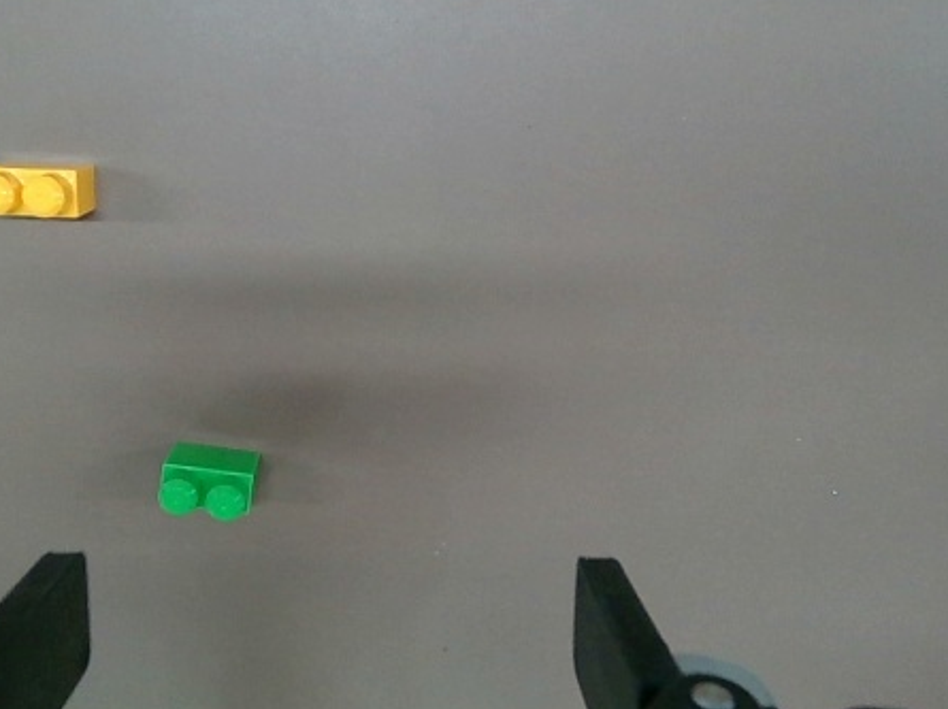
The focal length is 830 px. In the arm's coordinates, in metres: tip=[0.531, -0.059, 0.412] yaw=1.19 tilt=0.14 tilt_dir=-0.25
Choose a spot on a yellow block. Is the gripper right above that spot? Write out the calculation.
Yellow block: pixel (9, 190)
Where the gripper would land: (360, 215)
Offset right in the image: about -0.217 m
Offset up in the image: about 0.031 m
Image right, in the arm's axes = (cos(yaw), sin(yaw)) = (cos(1.19), sin(1.19)) = (0.372, 0.928)
Image up, in the arm's axes = (-sin(yaw), cos(yaw)) = (-0.928, 0.372)
Move = offset right * image right + offset up * image up = -0.217 * (0.372, 0.928) + 0.031 * (-0.928, 0.372) = (-0.109, -0.190) m
Target = tip + move = (0.531, -0.059) + (-0.109, -0.190) = (0.422, -0.249) m
Distance to move = sqrt((-0.109)^2 + (-0.190)^2) = 0.219 m
Lined up (within 0.02 m)? 0.219 >= 0.02, so no
